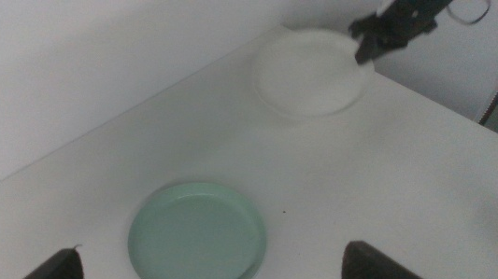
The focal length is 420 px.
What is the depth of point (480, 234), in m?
0.557
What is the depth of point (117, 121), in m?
0.741
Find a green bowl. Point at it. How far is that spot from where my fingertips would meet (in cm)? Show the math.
Where the fingertips would meet: at (216, 271), depth ≈ 11.9 cm
Green bowl: at (197, 230), depth ≈ 59.0 cm
Forward = object depth − fingertip depth = 59.0 − 11.9 = 47.1 cm
Right of the fingertips ≈ -1.2 cm
Down from the fingertips ≈ 5.5 cm
Total distance = √(forward² + right² + down²) = √(47.1² + (-1.2)² + 5.5²) = 47.4 cm
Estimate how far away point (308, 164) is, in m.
0.652
